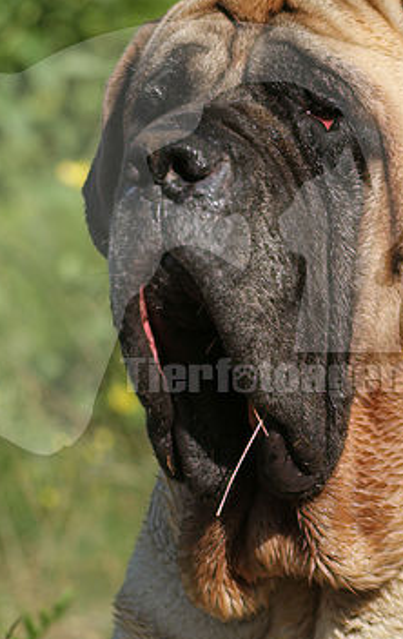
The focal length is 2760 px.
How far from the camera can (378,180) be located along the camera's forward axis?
510 cm

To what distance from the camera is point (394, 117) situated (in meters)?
5.09

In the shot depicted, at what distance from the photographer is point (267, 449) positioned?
5.05 metres

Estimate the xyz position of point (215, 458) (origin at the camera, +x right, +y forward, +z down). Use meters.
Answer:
(0.03, 5.26, 0.26)

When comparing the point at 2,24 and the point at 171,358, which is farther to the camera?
the point at 2,24

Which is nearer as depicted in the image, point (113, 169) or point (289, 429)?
point (289, 429)

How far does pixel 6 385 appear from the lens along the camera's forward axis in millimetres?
8541

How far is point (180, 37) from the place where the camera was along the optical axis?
5.56m

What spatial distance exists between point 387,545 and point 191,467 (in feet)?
1.38

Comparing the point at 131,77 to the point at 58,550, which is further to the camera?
the point at 58,550

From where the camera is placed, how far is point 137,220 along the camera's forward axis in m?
4.90

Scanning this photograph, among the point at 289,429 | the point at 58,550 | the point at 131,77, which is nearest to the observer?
the point at 289,429

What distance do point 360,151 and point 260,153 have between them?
0.84ft

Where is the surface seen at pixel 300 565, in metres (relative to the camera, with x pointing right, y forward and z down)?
(0.18, 5.17, 0.46)

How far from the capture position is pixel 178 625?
215 inches

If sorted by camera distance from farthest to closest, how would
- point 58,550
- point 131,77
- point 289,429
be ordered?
point 58,550
point 131,77
point 289,429

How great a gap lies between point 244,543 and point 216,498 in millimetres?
101

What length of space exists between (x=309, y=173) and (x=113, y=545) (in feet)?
11.7

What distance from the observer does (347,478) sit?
5107 mm

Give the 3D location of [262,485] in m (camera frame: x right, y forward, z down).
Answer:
(0.12, 5.27, 0.32)

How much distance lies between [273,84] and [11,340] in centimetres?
391

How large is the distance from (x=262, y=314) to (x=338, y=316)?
0.25 m

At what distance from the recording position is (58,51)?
9.61 m
